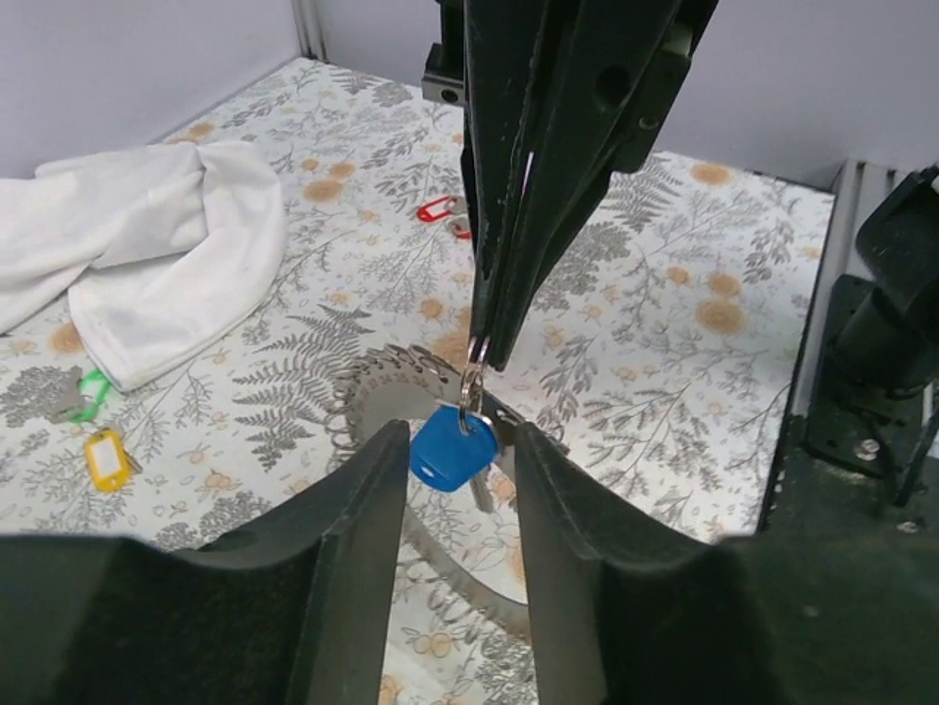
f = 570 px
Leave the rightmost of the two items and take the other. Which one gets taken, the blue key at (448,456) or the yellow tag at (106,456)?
the yellow tag

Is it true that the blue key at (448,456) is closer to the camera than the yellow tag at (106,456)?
yes

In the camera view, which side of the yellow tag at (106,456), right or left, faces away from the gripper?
left

